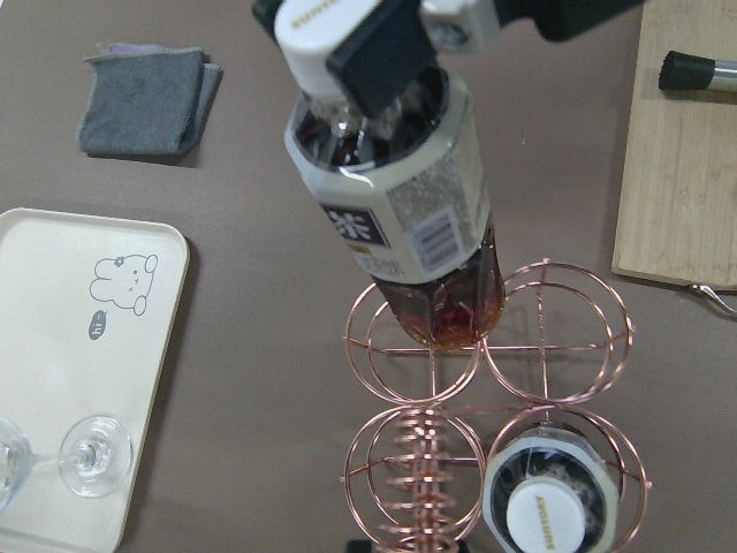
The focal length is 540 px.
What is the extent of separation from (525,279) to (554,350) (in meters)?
0.07

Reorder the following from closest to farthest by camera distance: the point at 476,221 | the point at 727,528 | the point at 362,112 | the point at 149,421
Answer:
1. the point at 362,112
2. the point at 476,221
3. the point at 727,528
4. the point at 149,421

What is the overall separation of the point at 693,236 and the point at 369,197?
0.39m

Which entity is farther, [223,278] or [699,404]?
[223,278]

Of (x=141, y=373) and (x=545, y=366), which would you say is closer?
(x=545, y=366)

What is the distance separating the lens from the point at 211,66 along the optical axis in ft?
1.85

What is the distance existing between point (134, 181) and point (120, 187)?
1.6 centimetres

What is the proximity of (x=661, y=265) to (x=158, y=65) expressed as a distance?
0.53m

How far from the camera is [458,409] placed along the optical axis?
0.45 meters

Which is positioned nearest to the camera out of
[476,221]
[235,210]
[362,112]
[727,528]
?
[362,112]

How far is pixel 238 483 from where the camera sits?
1.498 ft

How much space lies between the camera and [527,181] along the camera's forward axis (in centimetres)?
48.9

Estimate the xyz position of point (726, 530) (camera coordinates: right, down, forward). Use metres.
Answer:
(0.268, 0.189, 0.399)

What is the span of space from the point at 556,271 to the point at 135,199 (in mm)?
412

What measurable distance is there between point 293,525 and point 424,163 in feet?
1.23

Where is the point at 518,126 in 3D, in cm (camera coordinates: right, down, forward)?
(14.1, -14.5, 50.4)

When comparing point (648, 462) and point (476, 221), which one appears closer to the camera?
point (476, 221)

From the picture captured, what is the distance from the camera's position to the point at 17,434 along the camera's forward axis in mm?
358

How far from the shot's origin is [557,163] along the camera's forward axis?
490 mm

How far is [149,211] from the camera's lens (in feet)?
1.75

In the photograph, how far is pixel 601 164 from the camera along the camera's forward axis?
1.587 feet

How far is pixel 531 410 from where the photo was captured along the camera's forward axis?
432 mm

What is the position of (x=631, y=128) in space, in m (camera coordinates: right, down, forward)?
(0.236, -0.136, 0.481)
